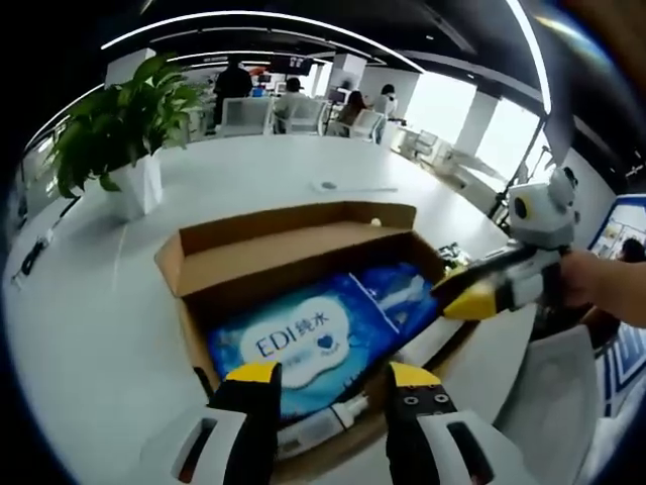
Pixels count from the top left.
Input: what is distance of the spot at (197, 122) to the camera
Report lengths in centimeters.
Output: 214.9 cm from the camera.
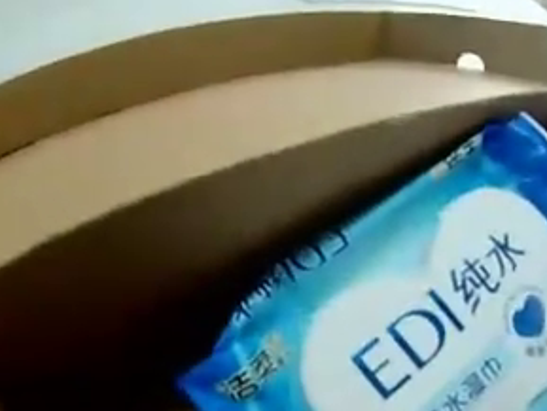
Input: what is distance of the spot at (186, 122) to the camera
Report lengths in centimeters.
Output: 14.3 cm from the camera.
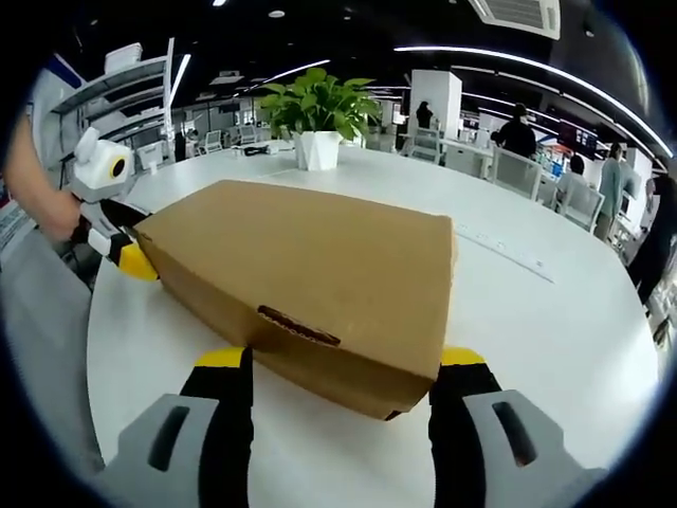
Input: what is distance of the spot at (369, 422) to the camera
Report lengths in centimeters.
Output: 12.2 cm from the camera.
